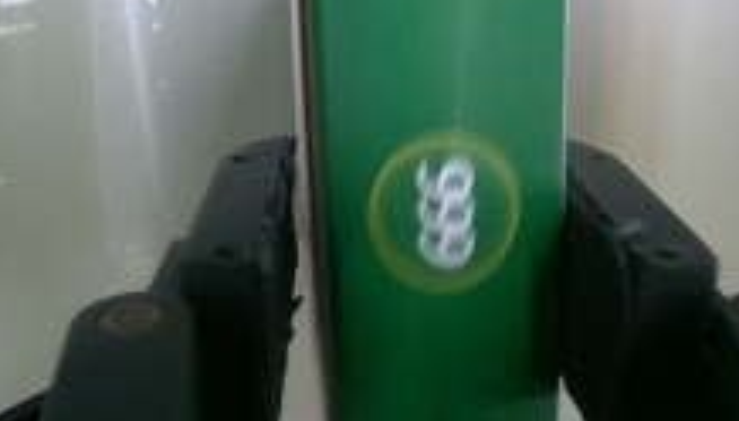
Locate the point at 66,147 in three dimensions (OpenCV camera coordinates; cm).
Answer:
(-8.9, -1.8, 21.2)

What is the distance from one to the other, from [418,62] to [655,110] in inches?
7.02

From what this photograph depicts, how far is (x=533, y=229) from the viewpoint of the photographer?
8.2 centimetres

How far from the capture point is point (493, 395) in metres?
0.086

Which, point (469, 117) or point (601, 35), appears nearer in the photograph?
point (469, 117)

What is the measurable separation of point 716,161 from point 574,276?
17.9 centimetres

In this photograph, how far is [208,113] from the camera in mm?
214

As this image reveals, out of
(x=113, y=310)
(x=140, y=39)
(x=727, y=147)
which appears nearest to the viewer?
(x=113, y=310)

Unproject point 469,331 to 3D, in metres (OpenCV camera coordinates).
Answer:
(0.011, 0.013, 0.084)

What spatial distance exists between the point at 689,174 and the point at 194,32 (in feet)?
0.528

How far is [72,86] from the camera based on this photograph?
0.682ft

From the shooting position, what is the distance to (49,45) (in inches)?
8.03

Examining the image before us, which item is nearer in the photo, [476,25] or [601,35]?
[476,25]

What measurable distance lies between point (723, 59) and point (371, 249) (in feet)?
0.627

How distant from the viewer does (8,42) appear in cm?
20.2

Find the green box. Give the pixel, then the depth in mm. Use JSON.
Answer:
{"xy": [435, 59], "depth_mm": 75}

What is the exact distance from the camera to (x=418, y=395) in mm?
86

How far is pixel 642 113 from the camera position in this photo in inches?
9.08
